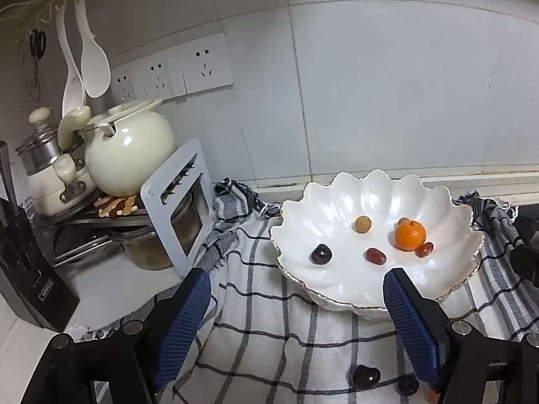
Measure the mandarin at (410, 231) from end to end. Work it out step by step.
Physical size ≈ 4.5 cm
Edge pixels: (410, 219), (410, 251)
Size in the image = 251 - 219 = 32 px
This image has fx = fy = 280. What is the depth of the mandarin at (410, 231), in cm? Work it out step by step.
Distance from the camera = focal length × physical size / size in the image = 280 × 4.5 / 32 = 39.4 cm
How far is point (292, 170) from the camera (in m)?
0.509
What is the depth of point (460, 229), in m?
0.352
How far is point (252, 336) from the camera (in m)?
0.308
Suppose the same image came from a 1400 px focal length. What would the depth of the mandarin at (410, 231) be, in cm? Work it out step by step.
Distance from the camera = focal length × physical size / size in the image = 1400 × 4.5 / 32 = 196.9 cm
